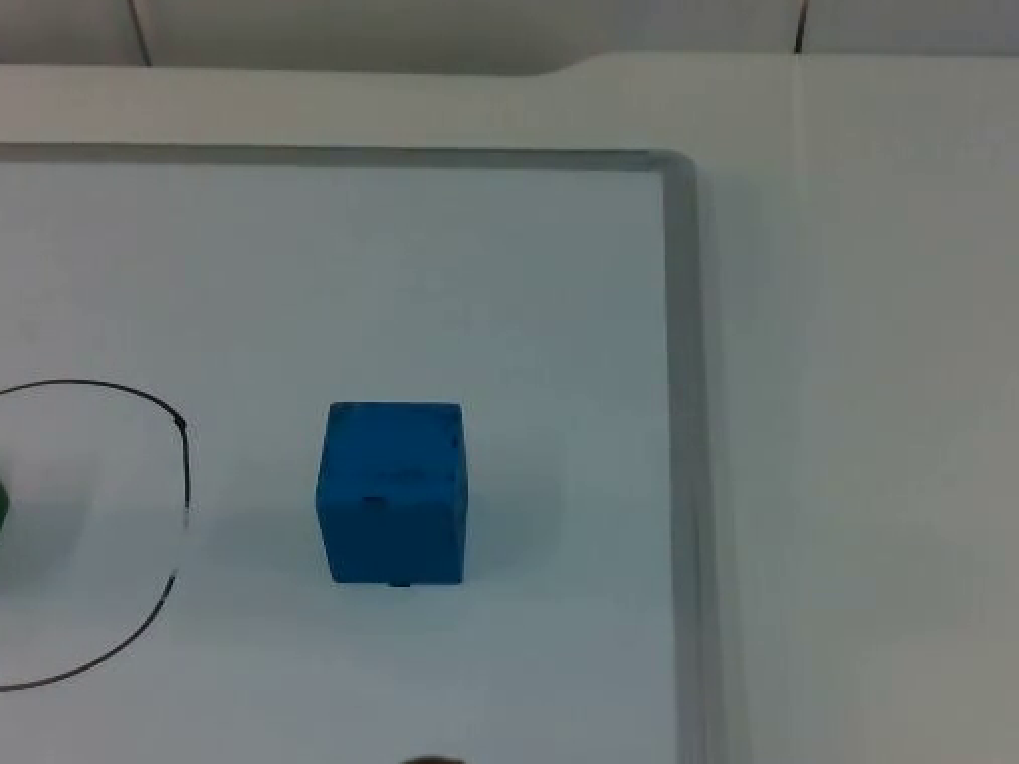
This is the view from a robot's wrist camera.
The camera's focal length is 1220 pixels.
Using depth, how far is the blue cube at 394,471 from the white board at 256,294? Report lengths in cm. Number only.
19.1
narrower than 11 centimeters, the blue cube? Return a boolean.
true
For the white board and the blue cube, whose distance to the camera is larger?
white board
